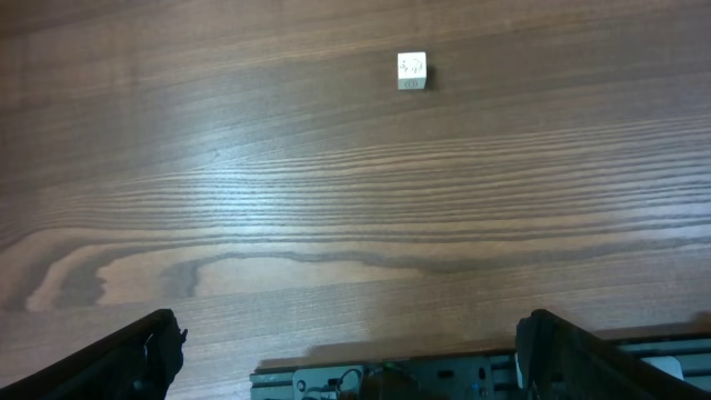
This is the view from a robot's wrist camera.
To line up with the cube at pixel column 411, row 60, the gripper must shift right.
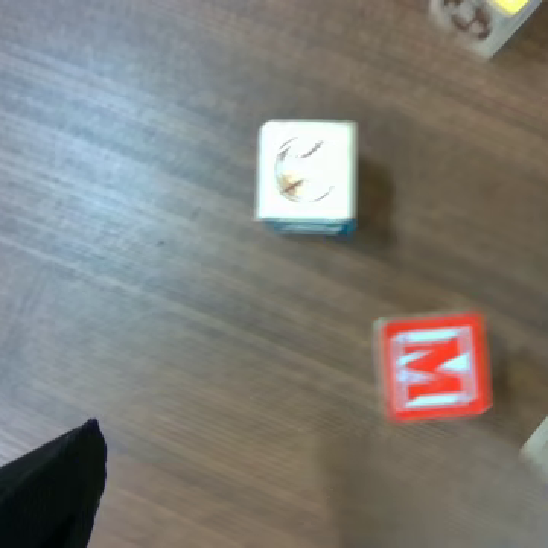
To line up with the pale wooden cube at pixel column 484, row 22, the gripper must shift right.
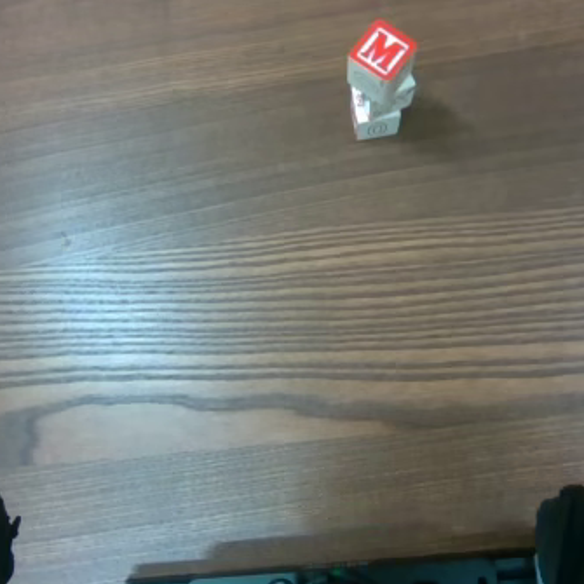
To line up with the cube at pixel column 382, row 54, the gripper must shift right.
